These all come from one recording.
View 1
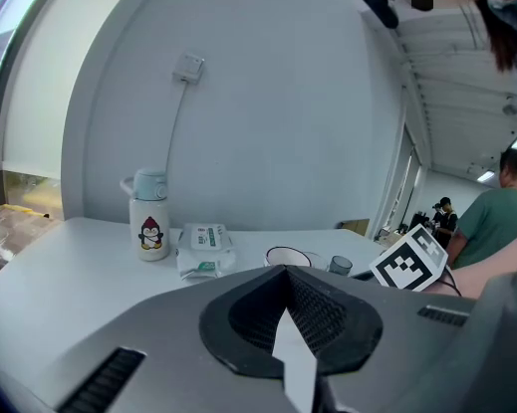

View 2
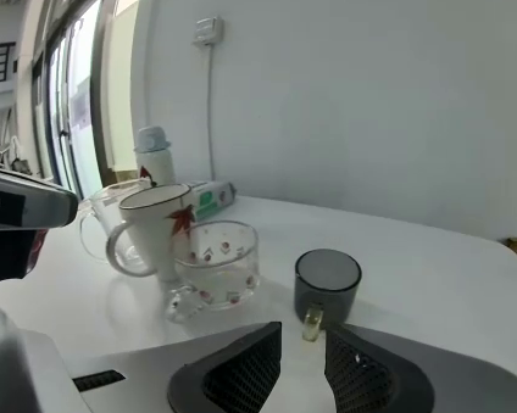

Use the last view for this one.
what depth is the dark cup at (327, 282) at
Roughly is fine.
5 inches

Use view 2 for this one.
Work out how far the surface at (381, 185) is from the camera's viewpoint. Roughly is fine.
17 inches

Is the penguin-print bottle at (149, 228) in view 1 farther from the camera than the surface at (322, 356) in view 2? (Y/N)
Y

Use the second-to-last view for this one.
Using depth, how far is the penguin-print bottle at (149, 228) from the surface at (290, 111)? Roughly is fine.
25 inches

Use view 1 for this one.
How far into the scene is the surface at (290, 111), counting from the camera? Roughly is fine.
22 inches

